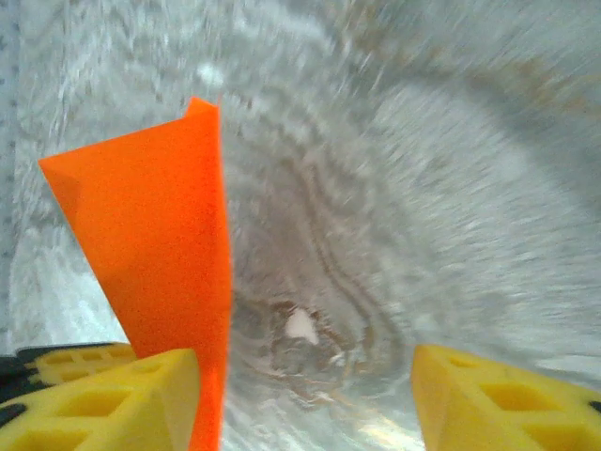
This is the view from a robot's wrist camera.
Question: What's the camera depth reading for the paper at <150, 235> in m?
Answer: The z-distance from the camera to the paper at <150, 235> is 0.149 m.

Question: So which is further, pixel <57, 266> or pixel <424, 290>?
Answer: Of pixel <57, 266> and pixel <424, 290>, the camera is farther from pixel <57, 266>.

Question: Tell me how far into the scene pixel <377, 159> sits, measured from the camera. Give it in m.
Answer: From the viewpoint of this photo, pixel <377, 159> is 0.175 m away.

